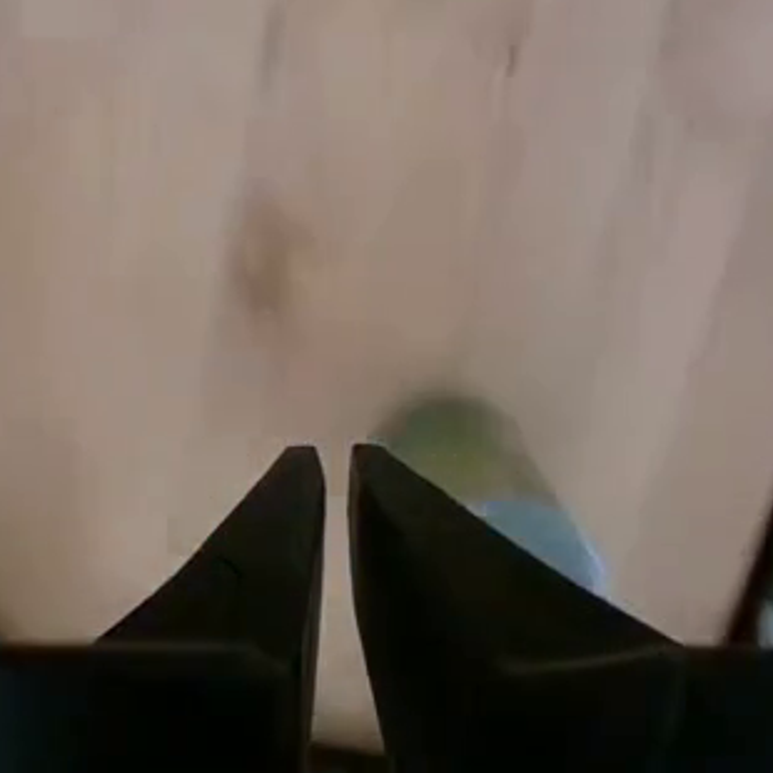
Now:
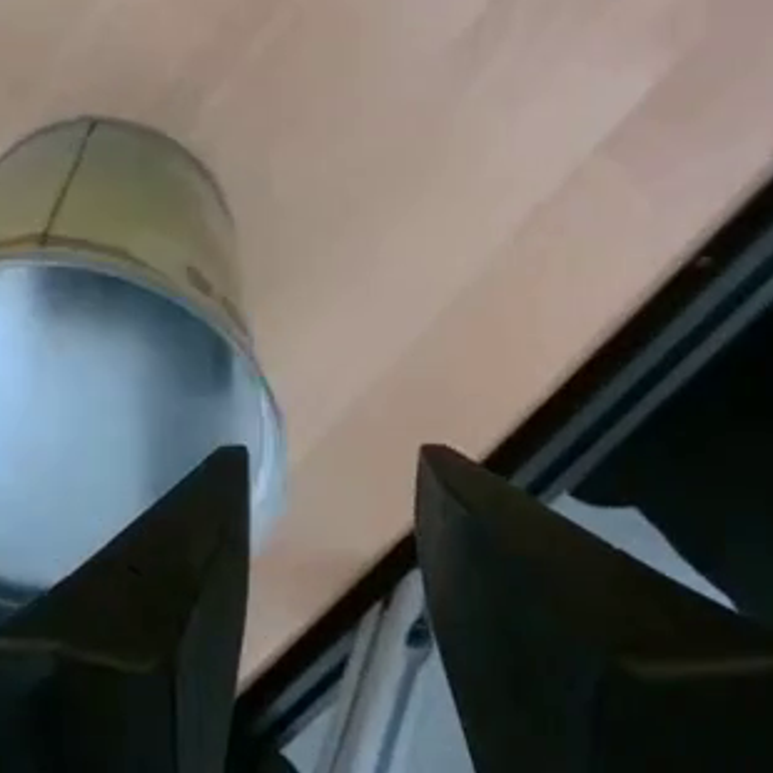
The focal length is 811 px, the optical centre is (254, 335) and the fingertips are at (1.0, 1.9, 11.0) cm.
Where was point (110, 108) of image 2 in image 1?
[423, 384]
